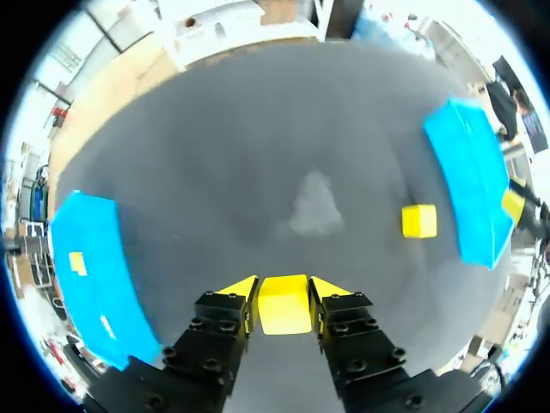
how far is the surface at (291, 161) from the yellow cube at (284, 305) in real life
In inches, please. Close to 5.3 inches.
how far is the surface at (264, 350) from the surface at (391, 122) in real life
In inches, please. Close to 12.7 inches.
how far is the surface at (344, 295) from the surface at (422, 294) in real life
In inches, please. Close to 7.6 inches.
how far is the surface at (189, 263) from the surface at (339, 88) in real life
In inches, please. Close to 10.8 inches.
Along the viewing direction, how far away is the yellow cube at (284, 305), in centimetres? The depth is 9.3 centimetres.
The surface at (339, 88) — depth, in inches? 7.3 inches from the camera.
